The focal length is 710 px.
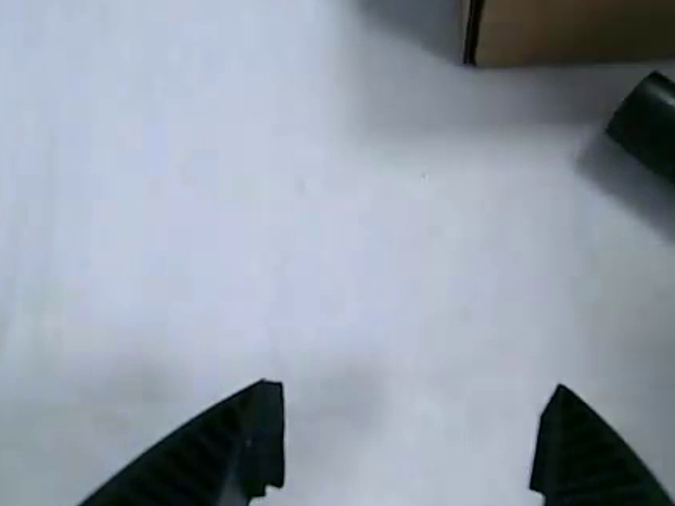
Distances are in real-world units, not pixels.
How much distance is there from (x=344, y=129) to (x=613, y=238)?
0.254ft

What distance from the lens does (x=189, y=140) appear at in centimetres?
20.6

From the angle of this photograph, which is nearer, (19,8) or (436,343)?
(436,343)

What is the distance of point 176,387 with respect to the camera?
0.584ft

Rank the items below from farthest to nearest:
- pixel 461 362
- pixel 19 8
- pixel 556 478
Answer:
pixel 19 8
pixel 461 362
pixel 556 478

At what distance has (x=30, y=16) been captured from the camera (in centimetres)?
22.7

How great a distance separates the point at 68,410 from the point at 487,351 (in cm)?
10.6

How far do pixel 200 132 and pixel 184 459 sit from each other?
12.0cm

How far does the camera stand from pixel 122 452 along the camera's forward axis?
0.173m

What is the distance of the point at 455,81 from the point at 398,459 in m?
0.106

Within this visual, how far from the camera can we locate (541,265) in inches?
7.23

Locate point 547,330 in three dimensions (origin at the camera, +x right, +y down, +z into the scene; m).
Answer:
(0.052, 0.019, 0.177)

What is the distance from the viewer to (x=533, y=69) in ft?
0.676

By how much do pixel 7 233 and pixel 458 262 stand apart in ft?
0.407

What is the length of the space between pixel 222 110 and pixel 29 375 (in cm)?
9.0

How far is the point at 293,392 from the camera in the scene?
17.6cm

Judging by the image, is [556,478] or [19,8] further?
[19,8]

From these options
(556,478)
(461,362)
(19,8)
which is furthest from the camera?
(19,8)

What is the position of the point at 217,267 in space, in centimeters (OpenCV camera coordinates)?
(-3.2, 0.4, 19.0)

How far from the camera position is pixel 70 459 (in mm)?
173

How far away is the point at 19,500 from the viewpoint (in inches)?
6.70

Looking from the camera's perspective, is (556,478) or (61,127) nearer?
(556,478)

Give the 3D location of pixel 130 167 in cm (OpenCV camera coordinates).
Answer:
(-5.9, -2.4, 20.3)
